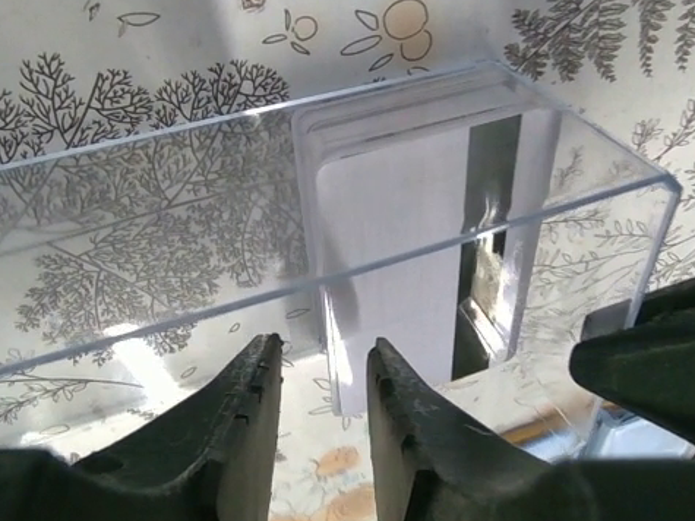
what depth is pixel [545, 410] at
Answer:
about 0.289 m
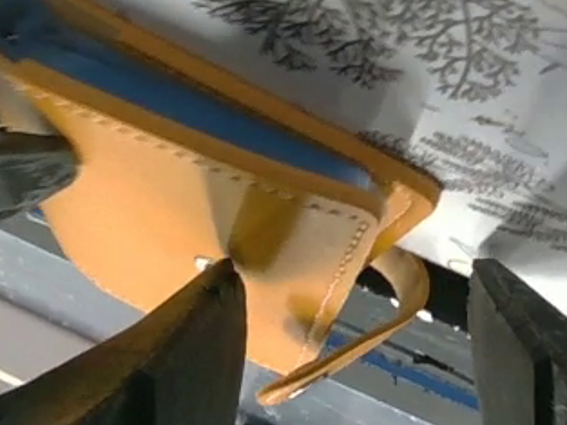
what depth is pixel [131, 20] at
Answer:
about 0.125 m
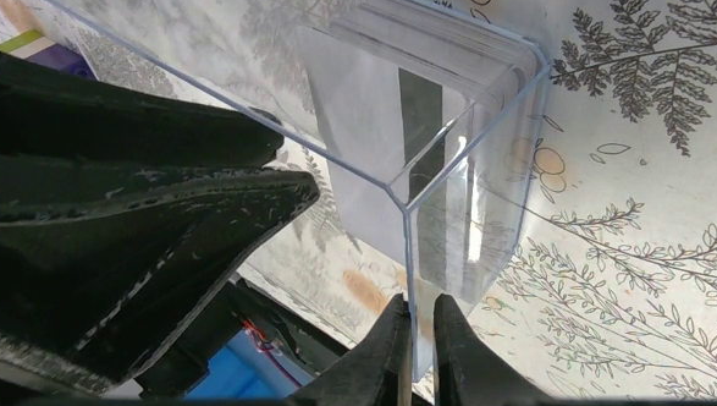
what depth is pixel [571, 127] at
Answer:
about 0.140 m
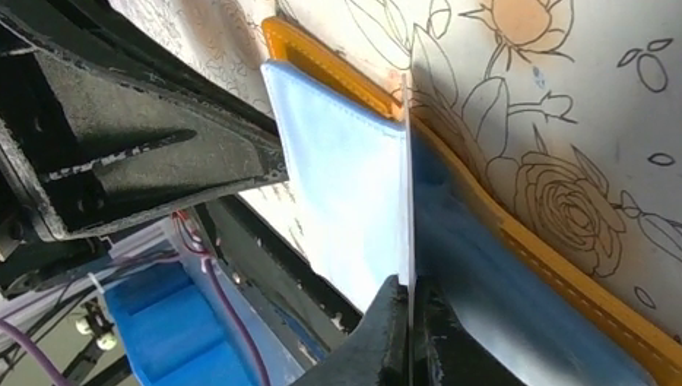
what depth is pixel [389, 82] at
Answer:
about 0.149 m
